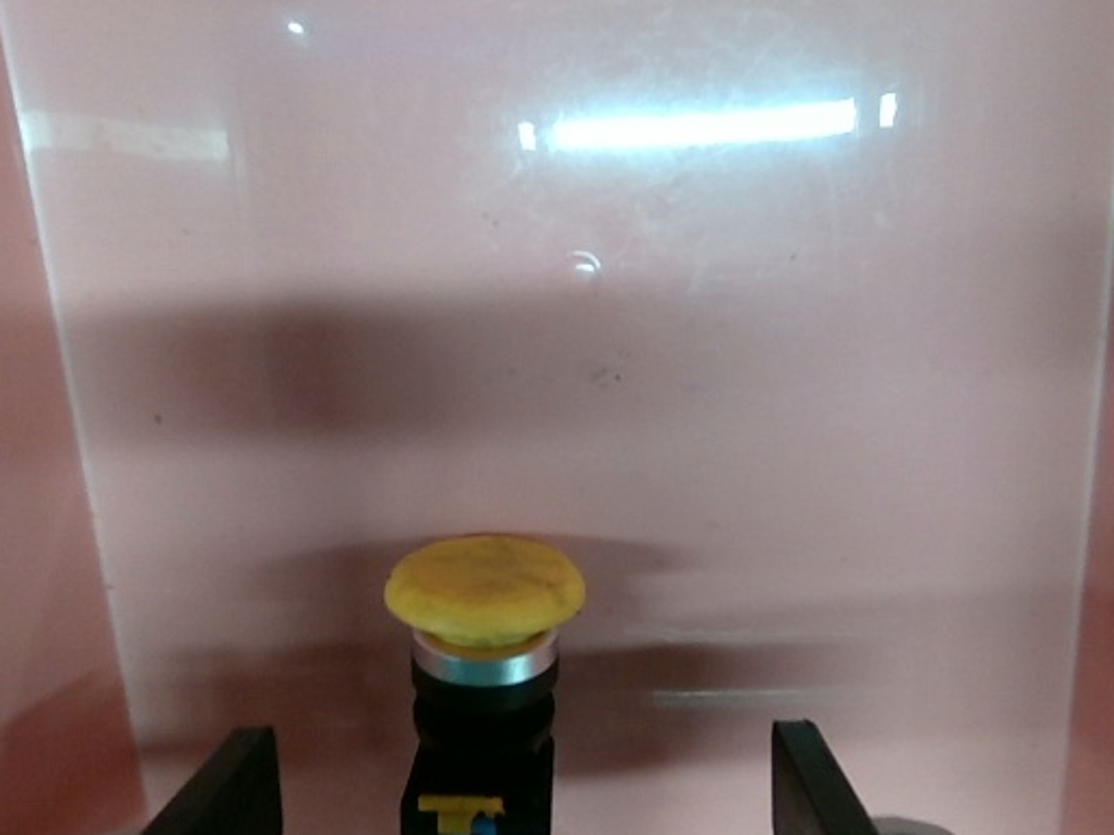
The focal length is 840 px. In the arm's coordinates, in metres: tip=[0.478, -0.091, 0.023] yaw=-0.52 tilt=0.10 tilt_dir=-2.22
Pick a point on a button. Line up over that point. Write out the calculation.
Button: pixel (482, 714)
Going straight down, the gripper lands at: (526, 738)
Gap right in the image ≈ -0.008 m
Gap up in the image ≈ 0.009 m
Image right, in the arm's axes = (cos(yaw), sin(yaw)) = (cos(-0.52), sin(-0.52)) = (0.868, -0.497)
Image up, in the arm's axes = (-sin(yaw), cos(yaw)) = (0.497, 0.868)
Move = gap right · image right + gap up · image up = -0.008 · (0.868, -0.497) + 0.009 · (0.497, 0.868) = (-0.002, 0.012) m
New position = tip + move = (0.478, -0.091) + (-0.002, 0.012) = (0.476, -0.079) m
Length of the move = √((-0.002)² + 0.012²) = 0.012 m
Lined up already (within 0.02 m)? 0.012 < 0.02, so yes
